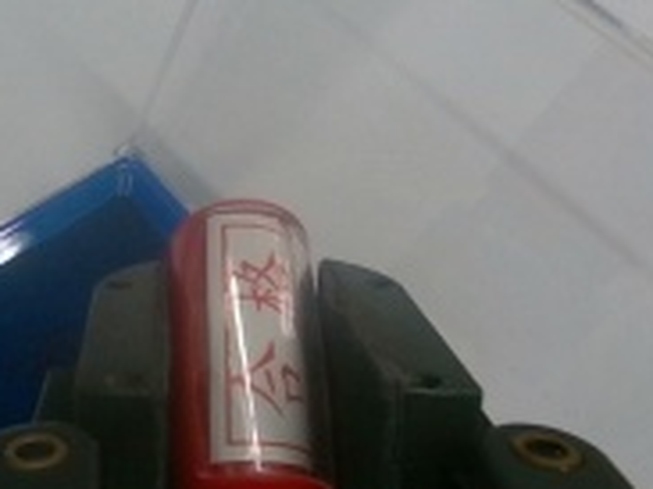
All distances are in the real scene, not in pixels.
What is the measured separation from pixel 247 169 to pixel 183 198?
33 millimetres

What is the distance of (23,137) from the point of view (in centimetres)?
20.0

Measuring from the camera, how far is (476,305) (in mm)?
204

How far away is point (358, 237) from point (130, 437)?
14.2cm

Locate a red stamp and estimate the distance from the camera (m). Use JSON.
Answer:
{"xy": [240, 394], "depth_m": 0.087}

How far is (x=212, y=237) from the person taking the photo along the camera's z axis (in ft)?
0.320

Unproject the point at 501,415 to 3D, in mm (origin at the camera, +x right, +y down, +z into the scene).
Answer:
(39, 40, 188)

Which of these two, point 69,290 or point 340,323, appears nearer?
point 340,323

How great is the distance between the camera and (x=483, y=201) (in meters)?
0.218

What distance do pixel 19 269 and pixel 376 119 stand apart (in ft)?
0.342

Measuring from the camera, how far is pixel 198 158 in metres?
0.209

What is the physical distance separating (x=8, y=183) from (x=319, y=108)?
8.7 cm

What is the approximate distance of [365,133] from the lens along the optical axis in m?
0.217

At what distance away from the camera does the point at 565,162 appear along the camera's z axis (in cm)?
22.4

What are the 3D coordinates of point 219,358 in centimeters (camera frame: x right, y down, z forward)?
(-1.2, 1.3, 8.9)

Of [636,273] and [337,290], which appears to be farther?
[636,273]

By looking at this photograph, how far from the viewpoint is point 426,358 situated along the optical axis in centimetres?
8.2
